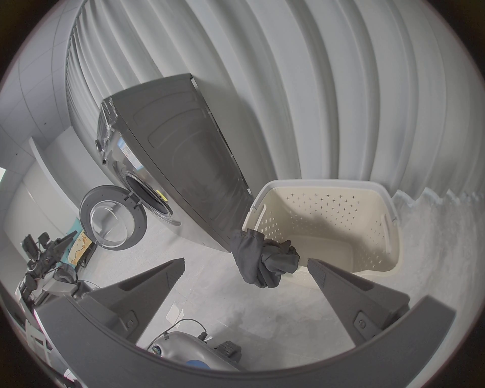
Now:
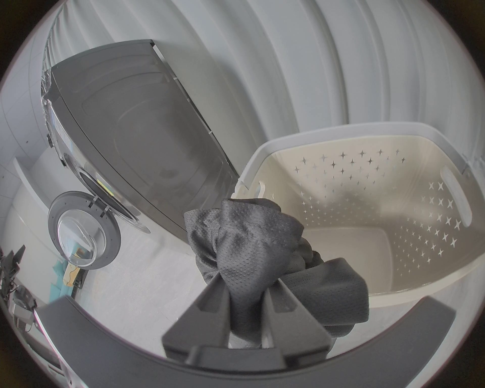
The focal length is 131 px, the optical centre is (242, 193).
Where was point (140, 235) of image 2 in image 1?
[155, 225]
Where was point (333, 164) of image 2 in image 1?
[310, 199]
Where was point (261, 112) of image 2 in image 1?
[272, 148]
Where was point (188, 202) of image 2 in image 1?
[214, 208]
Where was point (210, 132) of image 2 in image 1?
[231, 155]
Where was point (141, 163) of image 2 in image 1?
[188, 182]
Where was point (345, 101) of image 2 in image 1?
[336, 146]
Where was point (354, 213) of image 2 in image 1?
[326, 229]
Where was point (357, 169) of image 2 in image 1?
[325, 203]
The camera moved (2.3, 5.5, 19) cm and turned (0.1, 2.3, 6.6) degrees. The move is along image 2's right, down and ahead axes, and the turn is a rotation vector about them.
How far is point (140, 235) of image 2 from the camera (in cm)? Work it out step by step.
Match in image 1: (155, 225)
Lens distortion: too large to triangulate
Depth by eye: about 102.0 cm
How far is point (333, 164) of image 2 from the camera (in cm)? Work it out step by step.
Match in image 1: (310, 199)
Lens distortion: too large to triangulate
Depth by eye: about 23.9 cm
